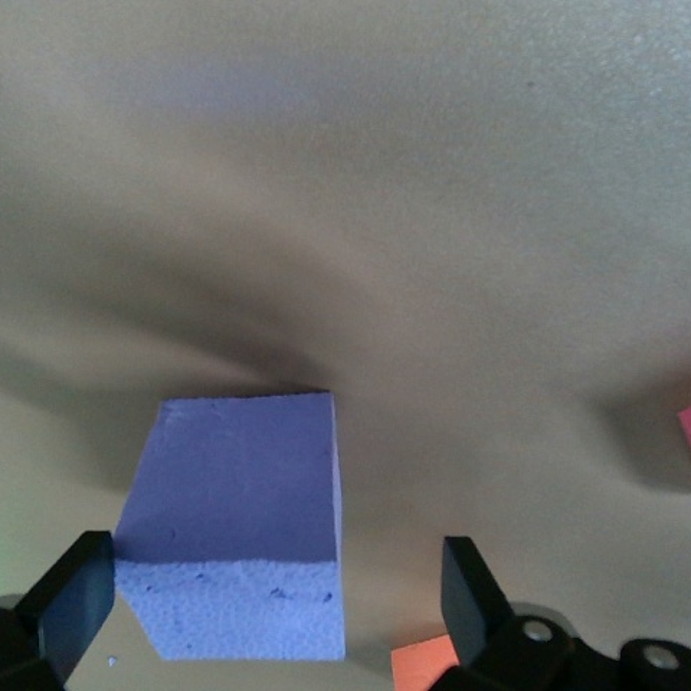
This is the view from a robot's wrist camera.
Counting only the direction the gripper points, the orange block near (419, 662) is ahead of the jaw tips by thirteen centimetres.
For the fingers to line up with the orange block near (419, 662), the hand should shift seven centimetres to the right.
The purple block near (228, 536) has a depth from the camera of fifteen centimetres.
